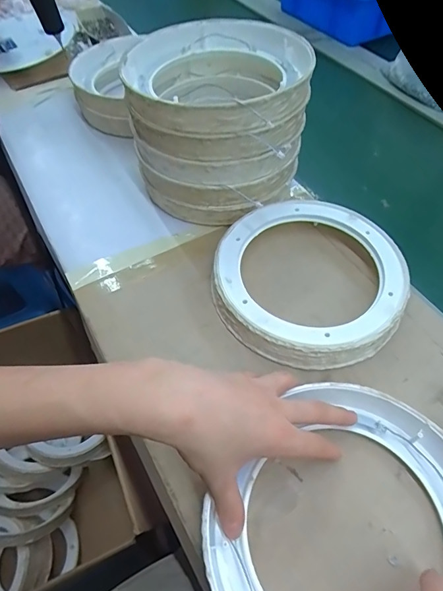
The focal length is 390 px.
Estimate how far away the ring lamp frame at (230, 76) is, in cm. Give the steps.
Edge pixels: (120, 74), (312, 74)
Physical size ≈ 22.4 cm
Size in pixels = 312 - 120 = 192 px
Distance = focal length * physical size / size in pixels = 390 * 22.4 / 192 = 45.5 cm
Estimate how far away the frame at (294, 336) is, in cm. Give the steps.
Edge pixels: (211, 285), (410, 285)
Physical size ≈ 21.9 cm
Size in pixels = 410 - 211 = 199 px
Distance = focal length * physical size / size in pixels = 390 * 21.9 / 199 = 42.9 cm
